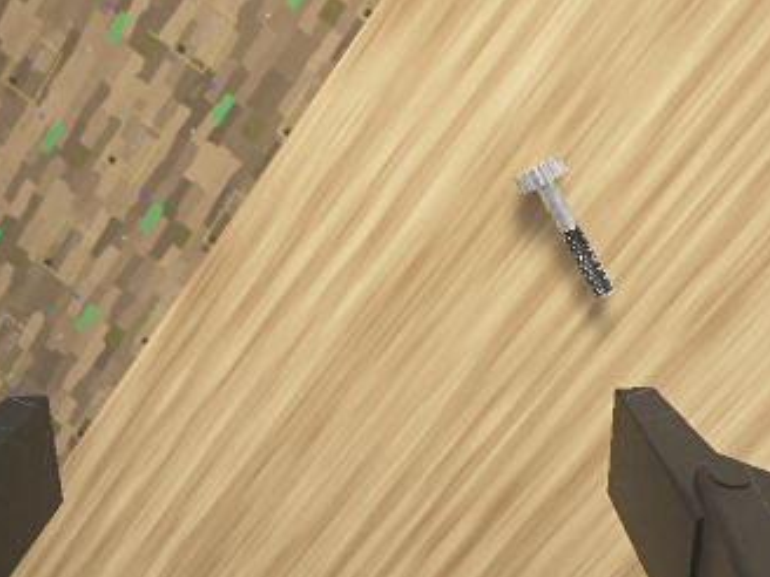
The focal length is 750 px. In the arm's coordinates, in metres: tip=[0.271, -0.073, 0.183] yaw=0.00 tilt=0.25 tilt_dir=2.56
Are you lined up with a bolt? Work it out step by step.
Bolt: at (564, 221)
Where the gripper would land: (431, 309)
Error right in the picture ≈ 0.038 m
Error up in the picture ≈ 0.027 m
Picture right, in the arm's axes = (cos(yaw), sin(yaw)) = (cos(0.00), sin(0.00)) = (1.000, 0.000)
Picture up, in the arm's axes = (-sin(yaw), cos(yaw)) = (0.000, 1.000)
Move = error right × picture right + error up × picture up = 0.038 × (1.000, 0.000) + 0.027 × (0.000, 1.000) = (0.038, 0.027) m
Goal = tip + move = (0.271, -0.073) + (0.038, 0.027) = (0.309, -0.046) m
Distance to move = √(0.038² + 0.027²) = 0.047 m
Lined up (within 0.02 m)? 0.047 ≥ 0.02, so no
